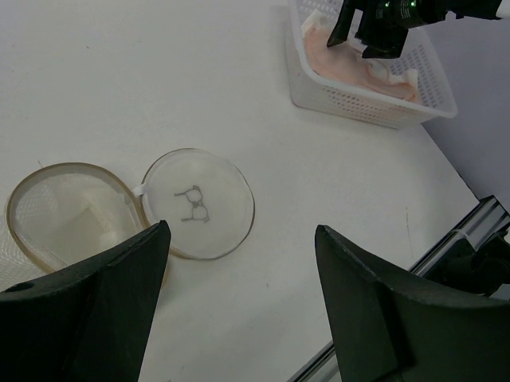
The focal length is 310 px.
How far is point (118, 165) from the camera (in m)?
0.418
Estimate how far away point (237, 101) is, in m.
0.541
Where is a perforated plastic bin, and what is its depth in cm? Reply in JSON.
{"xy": [314, 91], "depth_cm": 52.6}
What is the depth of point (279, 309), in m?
0.421
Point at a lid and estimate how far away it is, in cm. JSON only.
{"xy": [194, 190], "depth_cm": 44.4}
